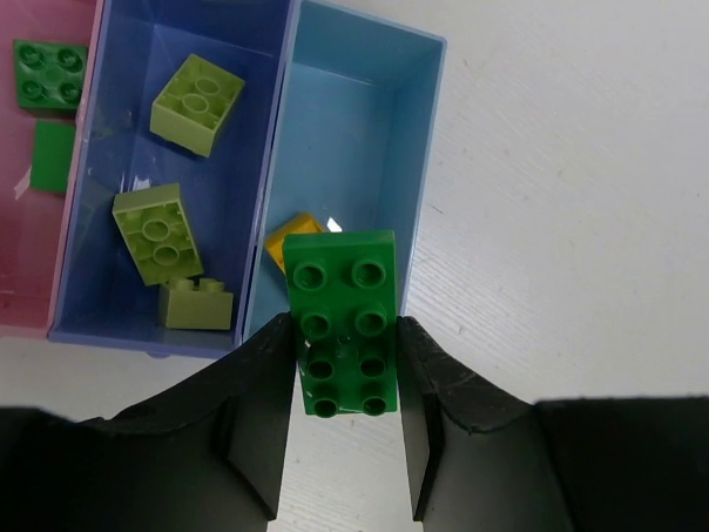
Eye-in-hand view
Judging by depth only, is the surface at column 159, row 385 nearer to the viewer than the surface at column 649, row 64? True or false? True.
From the camera's point of view, is the surface at column 295, row 56 more than 50cm away? True or false? False.
depth check: the surface at column 607, row 223 vs the surface at column 499, row 409, which is farther The surface at column 607, row 223.
distance from camera to the surface at column 54, row 154? Round it. 22cm.
Could you estimate how far the surface at column 28, row 147 is from the camera? Round it. 24cm.
Kindly provide the distance between the surface at column 159, row 385 and the surface at column 499, row 409. Round it. 24cm.
Between the surface at column 649, row 64 and the surface at column 607, row 223, what's the distance? Round it. 13cm.
